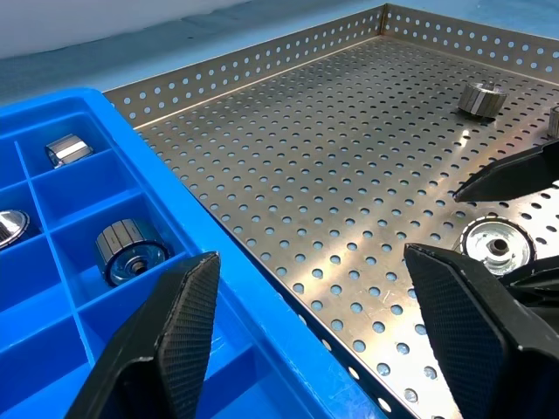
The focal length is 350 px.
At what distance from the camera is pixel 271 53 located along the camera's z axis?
1.266 feet

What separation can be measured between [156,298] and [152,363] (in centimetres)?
1.7

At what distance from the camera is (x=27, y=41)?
44.8 cm

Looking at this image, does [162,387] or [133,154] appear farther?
[133,154]

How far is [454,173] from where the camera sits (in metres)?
0.268

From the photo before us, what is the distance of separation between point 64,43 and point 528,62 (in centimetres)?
58.9

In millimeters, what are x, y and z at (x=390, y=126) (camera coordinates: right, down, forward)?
(102, -80, 319)

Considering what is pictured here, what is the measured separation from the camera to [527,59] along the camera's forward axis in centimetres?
37.5

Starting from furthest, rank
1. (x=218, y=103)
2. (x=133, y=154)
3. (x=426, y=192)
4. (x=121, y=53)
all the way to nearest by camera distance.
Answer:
1. (x=121, y=53)
2. (x=218, y=103)
3. (x=426, y=192)
4. (x=133, y=154)

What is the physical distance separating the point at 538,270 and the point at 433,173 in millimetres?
126

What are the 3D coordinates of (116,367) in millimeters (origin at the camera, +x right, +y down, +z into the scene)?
(-29, 28, 60)

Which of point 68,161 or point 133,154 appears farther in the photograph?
point 68,161

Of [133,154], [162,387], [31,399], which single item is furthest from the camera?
[133,154]

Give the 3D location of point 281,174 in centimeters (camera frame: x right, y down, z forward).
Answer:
(0.1, -3.0, 27.5)

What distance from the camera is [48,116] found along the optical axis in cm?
23.4

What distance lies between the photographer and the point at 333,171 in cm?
27.7

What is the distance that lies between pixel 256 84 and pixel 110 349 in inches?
14.46

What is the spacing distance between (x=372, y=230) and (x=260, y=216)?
7.7cm

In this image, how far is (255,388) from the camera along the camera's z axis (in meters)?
0.148

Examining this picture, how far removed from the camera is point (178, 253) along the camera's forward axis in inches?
6.79

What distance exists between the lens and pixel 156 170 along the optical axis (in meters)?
0.175

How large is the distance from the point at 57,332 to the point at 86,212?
0.331 feet

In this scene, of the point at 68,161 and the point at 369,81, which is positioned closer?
the point at 68,161
